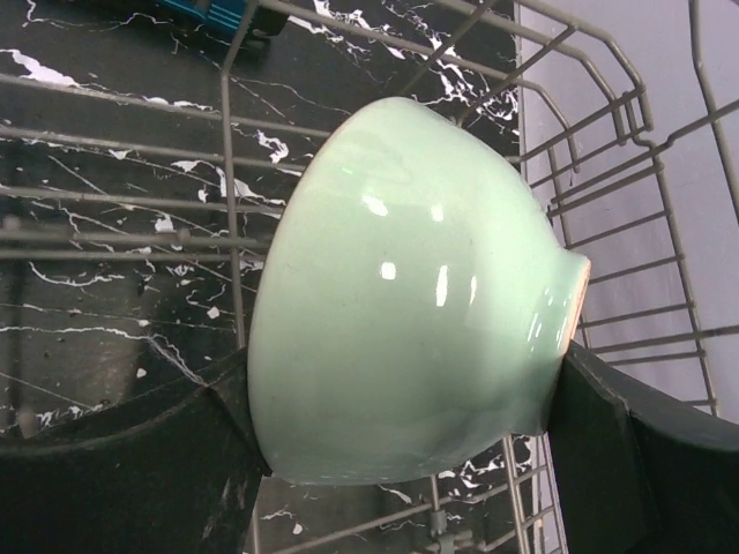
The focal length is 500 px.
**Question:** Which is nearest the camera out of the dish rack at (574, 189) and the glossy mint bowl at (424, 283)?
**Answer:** The glossy mint bowl is in front.

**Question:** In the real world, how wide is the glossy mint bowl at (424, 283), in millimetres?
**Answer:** Maybe 70 mm.

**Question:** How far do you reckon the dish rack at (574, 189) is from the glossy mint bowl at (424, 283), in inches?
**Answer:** Roughly 14.6 in.

